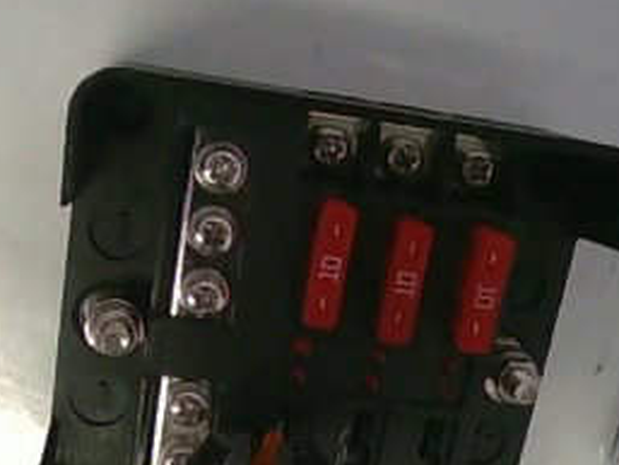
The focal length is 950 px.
In the real scene, point [376, 71] and point [408, 119] are separated by 2.7 cm, point to point.
The estimated depth of point [326, 451] from the camera is 15.7 cm.
The camera is separated from point [429, 131] by 15.1 cm.
The straight-line distance between point [114, 237] and point [326, 451] is 5.0 cm.
The depth at point [18, 68] is 16.3 cm.
